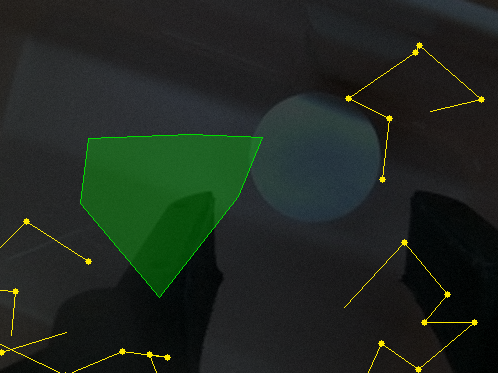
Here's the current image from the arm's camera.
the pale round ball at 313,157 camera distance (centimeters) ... 13.6
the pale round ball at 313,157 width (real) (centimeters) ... 4.0
